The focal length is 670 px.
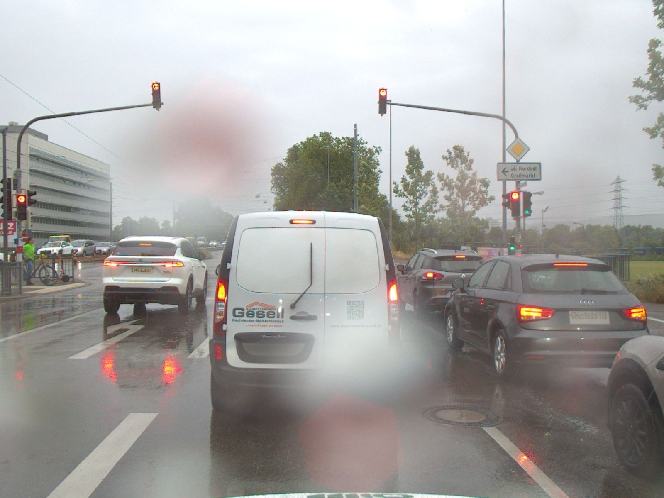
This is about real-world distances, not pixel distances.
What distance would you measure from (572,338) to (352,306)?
114 inches

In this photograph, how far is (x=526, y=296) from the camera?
24.4ft

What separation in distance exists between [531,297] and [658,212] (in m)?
16.8

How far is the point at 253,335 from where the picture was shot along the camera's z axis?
18.6 ft

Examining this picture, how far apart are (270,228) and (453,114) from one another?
18755 millimetres

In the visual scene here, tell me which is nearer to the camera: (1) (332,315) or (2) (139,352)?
(1) (332,315)

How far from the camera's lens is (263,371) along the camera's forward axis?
18.6ft

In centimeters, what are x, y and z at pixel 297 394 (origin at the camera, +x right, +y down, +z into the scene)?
(-29, 115, 560)

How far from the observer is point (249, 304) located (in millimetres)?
5766

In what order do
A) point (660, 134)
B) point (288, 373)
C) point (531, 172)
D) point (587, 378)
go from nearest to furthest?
point (288, 373) < point (587, 378) < point (660, 134) < point (531, 172)

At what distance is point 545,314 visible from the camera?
7.57 m

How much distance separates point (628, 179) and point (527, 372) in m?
17.0

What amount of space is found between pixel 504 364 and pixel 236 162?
394 cm

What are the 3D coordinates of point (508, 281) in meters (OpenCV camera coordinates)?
(1.94, 0.34, 7.43)

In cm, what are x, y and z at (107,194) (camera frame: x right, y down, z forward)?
(-471, -109, 1401)

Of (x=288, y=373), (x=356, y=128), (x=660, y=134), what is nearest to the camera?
(x=288, y=373)

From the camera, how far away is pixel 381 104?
22.8 meters

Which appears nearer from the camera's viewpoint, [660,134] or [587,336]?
[587,336]

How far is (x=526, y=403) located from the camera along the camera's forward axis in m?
7.29

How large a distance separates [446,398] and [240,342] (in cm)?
183

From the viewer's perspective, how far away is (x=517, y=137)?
23.3 meters

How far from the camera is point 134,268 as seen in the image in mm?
14013
